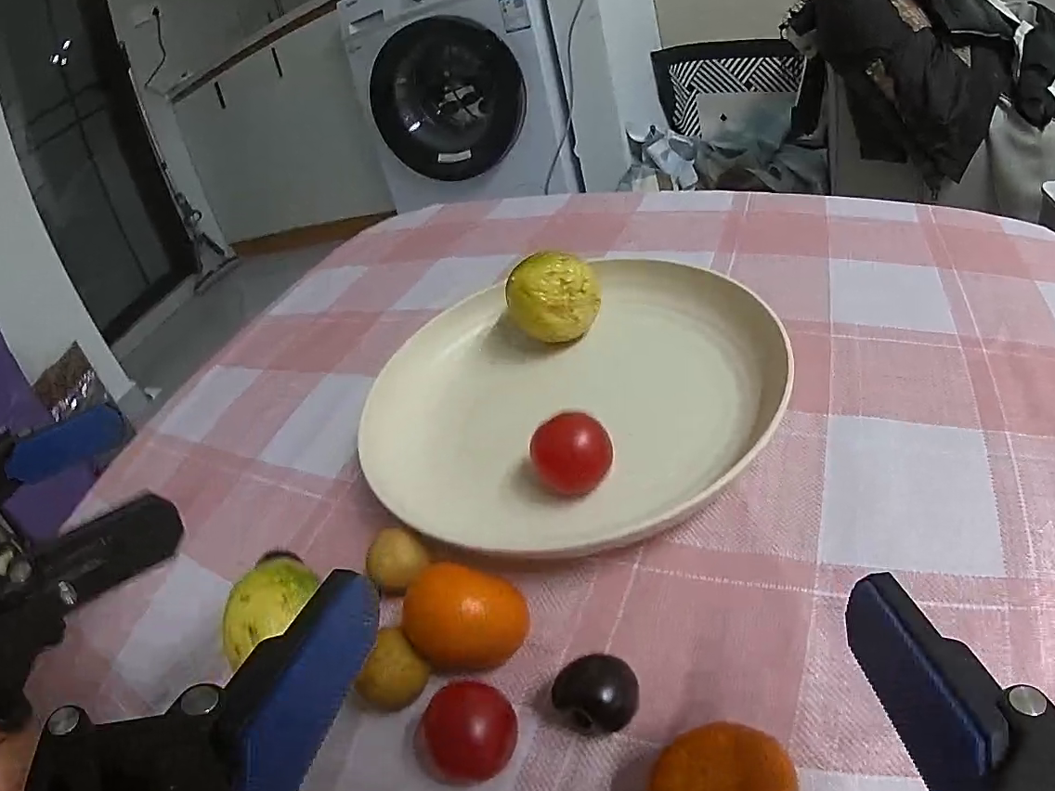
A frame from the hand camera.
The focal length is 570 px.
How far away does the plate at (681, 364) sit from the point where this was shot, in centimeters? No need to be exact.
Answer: 27 centimeters.
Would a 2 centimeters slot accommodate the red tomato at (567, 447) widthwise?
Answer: No.
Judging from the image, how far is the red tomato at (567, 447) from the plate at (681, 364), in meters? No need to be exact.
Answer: 0.08 meters.
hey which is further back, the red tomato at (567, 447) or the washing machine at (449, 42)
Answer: The washing machine.
